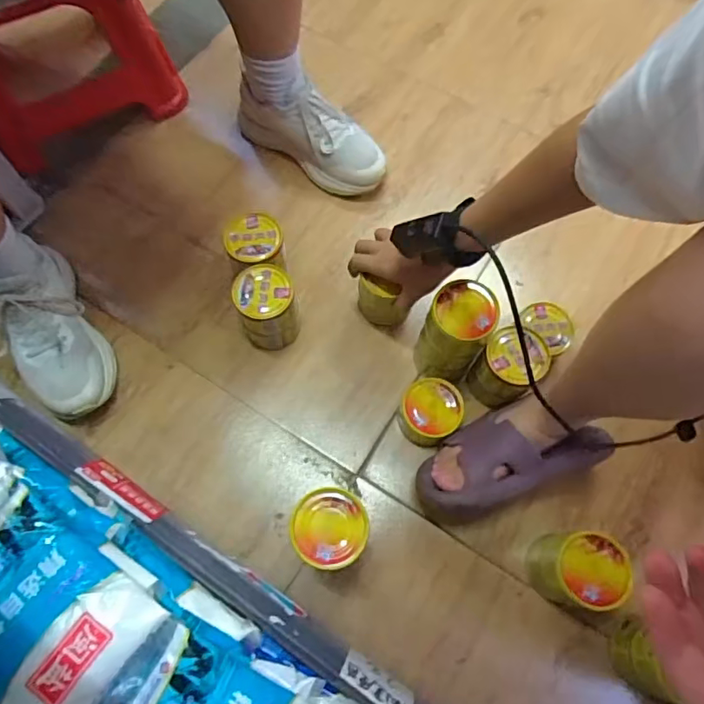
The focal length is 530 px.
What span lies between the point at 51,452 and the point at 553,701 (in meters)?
0.57

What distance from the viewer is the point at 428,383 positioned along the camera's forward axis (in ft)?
2.07

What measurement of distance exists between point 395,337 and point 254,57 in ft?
1.31

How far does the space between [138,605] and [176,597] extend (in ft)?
0.13

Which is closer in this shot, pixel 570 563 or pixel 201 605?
pixel 201 605

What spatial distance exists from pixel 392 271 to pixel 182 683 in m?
0.42

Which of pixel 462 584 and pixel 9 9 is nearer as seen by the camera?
pixel 462 584

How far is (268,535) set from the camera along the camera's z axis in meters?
0.61

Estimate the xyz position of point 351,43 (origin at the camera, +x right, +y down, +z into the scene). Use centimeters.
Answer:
(-0.1, -54.1, 92.8)

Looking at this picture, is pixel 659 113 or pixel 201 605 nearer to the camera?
pixel 659 113

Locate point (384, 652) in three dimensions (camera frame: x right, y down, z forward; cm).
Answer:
(3.5, 32.2, 56.8)

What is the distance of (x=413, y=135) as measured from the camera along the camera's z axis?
833 millimetres

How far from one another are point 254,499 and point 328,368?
0.19 meters

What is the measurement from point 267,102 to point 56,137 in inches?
13.52

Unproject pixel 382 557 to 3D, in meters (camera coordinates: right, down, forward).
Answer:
(0.035, 0.234, 0.601)

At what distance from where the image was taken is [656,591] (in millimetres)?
200

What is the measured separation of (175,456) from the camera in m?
0.65

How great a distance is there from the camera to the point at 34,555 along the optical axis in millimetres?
367

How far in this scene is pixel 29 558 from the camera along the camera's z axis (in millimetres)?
365

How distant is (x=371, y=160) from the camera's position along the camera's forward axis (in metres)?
0.75

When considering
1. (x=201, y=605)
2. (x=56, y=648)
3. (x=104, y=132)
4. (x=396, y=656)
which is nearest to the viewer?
(x=56, y=648)

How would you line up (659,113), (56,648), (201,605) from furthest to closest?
1. (201,605)
2. (56,648)
3. (659,113)

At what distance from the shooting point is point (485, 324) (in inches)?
21.94
